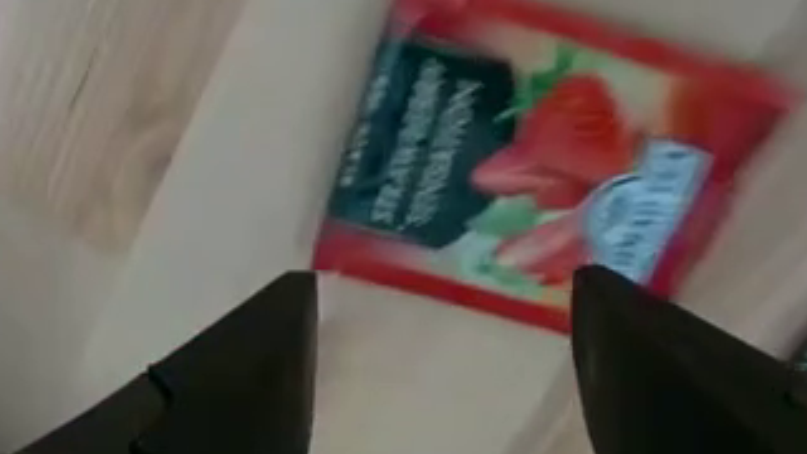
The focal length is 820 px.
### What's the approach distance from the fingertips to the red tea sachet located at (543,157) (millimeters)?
55

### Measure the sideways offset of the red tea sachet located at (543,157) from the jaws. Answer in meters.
0.022 right

